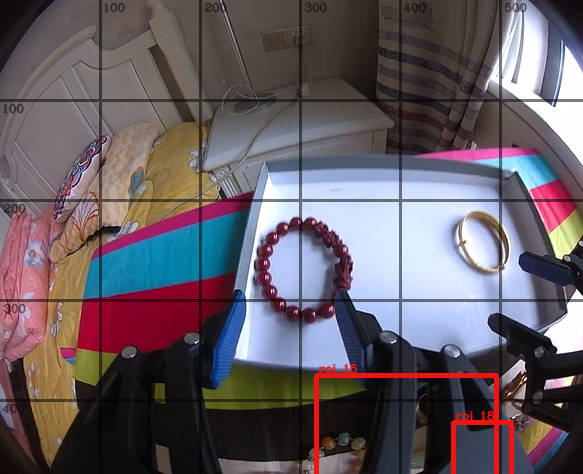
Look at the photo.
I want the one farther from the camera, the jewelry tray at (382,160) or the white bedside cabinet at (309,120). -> white bedside cabinet
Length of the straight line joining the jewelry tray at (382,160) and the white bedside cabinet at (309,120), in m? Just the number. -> 0.434
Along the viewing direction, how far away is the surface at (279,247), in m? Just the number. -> 0.182
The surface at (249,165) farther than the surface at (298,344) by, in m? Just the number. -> 0.407
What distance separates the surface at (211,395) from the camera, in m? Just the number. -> 0.132
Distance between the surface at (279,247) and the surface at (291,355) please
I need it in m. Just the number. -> 0.085
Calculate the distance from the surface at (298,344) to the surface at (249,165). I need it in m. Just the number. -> 0.495
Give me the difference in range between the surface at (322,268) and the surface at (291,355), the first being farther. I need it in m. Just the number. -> 0.030
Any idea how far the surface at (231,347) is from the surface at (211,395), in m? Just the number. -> 0.087
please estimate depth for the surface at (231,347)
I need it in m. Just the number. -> 0.089
